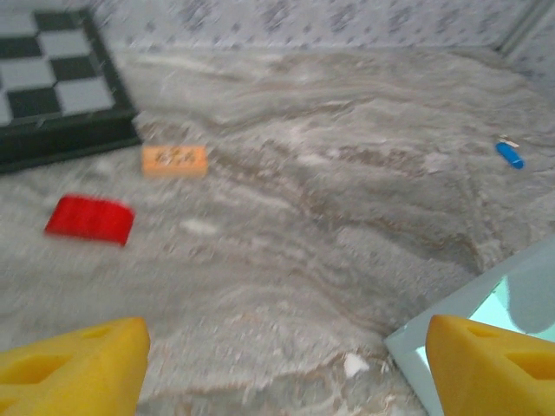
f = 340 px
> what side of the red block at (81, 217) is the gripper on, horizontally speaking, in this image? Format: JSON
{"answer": "right"}
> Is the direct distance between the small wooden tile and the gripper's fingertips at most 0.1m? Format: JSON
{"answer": false}
